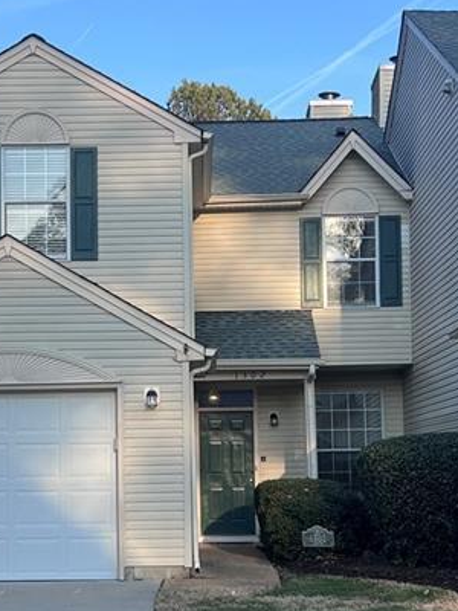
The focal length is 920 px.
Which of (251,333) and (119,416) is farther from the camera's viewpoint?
(251,333)

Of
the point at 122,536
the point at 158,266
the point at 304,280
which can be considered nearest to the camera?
the point at 122,536

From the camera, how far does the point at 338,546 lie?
12227 millimetres

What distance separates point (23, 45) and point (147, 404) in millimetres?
5444

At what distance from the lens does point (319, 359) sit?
550 inches

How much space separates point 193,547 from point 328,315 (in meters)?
5.44

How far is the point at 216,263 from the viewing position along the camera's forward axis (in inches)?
593

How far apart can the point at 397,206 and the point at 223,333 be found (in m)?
3.65

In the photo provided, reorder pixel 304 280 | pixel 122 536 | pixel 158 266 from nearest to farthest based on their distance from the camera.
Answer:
1. pixel 122 536
2. pixel 158 266
3. pixel 304 280

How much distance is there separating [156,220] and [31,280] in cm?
241

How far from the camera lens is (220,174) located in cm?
1606

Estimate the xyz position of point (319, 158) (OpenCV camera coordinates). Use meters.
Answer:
(1.59, -2.58, 16.63)

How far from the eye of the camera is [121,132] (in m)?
12.6

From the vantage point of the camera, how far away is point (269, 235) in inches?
595

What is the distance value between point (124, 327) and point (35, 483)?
83.0 inches

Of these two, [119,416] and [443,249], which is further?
[443,249]

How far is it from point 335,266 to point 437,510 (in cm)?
525

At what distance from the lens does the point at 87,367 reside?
10645 mm

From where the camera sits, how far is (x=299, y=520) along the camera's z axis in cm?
1191

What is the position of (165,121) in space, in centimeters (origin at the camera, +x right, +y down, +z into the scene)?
(-87, -247, 1262)

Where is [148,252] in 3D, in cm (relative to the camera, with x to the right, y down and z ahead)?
(-109, -71, 1250)

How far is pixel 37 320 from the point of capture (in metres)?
10.7
